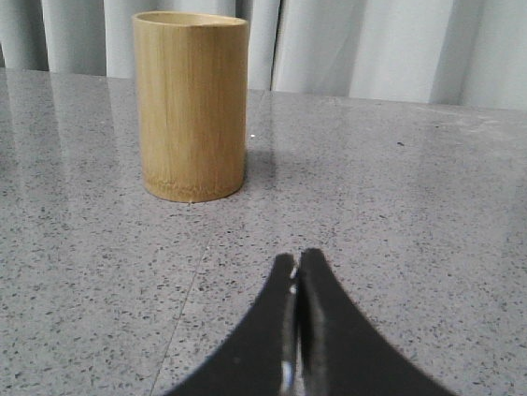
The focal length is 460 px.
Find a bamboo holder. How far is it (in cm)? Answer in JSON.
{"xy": [190, 54], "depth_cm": 30.0}
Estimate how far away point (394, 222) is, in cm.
34.4
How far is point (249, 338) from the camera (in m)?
0.08
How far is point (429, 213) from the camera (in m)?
0.36
